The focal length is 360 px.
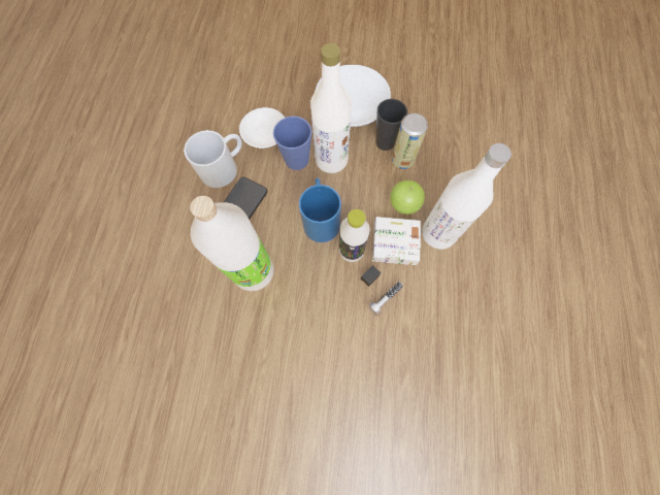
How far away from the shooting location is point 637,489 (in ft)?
2.043

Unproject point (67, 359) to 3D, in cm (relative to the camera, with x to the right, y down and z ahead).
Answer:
(-51.2, 21.8, 70.2)

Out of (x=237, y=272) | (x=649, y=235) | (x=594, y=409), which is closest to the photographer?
(x=237, y=272)

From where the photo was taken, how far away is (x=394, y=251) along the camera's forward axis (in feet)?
2.407

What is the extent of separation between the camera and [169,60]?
94.7 centimetres

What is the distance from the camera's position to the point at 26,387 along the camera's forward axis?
686 millimetres

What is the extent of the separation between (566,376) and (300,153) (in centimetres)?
68.2

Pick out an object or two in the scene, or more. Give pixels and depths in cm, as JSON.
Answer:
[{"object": "bottle", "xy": [331, 114], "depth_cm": 65.0}, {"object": "bolt", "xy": [384, 299], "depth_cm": 71.2}, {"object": "cup", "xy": [386, 129], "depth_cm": 76.7}, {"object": "bowl", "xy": [260, 127], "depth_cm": 87.1}]

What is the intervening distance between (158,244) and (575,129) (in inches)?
39.59

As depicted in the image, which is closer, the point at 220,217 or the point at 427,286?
the point at 220,217

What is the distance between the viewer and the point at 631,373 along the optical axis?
0.684 metres

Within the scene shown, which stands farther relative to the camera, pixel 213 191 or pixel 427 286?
pixel 213 191

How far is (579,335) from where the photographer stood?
0.708m

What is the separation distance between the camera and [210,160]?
2.761 feet

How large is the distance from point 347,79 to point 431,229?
0.453 m

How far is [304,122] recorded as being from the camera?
2.493 feet

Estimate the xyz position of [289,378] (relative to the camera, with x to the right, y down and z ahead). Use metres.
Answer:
(-0.078, 0.251, 0.687)

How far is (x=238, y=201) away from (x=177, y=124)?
0.273 metres
